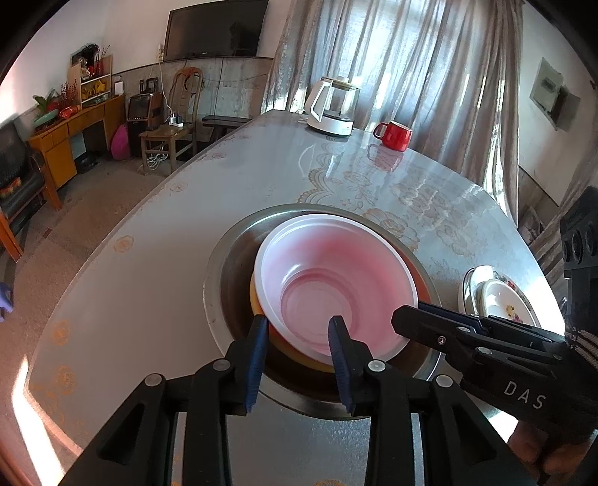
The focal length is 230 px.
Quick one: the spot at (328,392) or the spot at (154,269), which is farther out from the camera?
the spot at (154,269)
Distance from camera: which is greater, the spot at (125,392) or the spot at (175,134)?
the spot at (175,134)
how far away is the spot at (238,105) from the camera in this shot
164.7 cm
